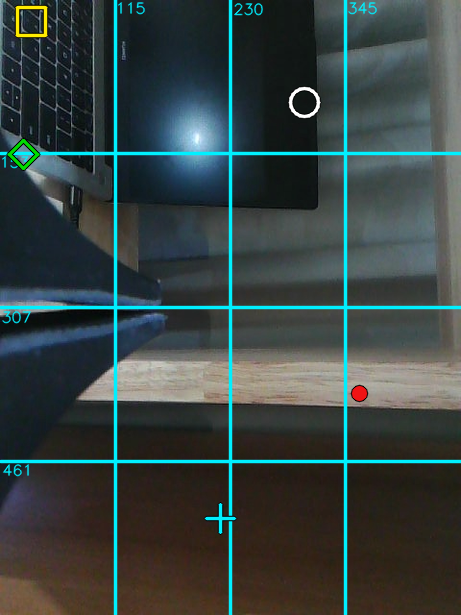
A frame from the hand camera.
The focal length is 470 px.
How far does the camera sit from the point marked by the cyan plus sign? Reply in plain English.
From the look of it, the point marked by the cyan plus sign is 42.7cm from the camera.

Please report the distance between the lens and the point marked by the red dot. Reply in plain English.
The distance from the camera to the point marked by the red dot is 24.3cm.

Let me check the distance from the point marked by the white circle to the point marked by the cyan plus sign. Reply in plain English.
The point marked by the white circle and the point marked by the cyan plus sign are 44.3cm apart.

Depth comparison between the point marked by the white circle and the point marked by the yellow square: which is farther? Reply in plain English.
In terms of distance to the camera, between the point marked by the white circle and the point marked by the yellow square the larger belongs to the point marked by the white circle.

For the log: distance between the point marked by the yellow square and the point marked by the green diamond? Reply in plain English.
distance from the point marked by the yellow square to the point marked by the green diamond is roughly 10.9cm

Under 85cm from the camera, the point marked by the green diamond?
Yes.

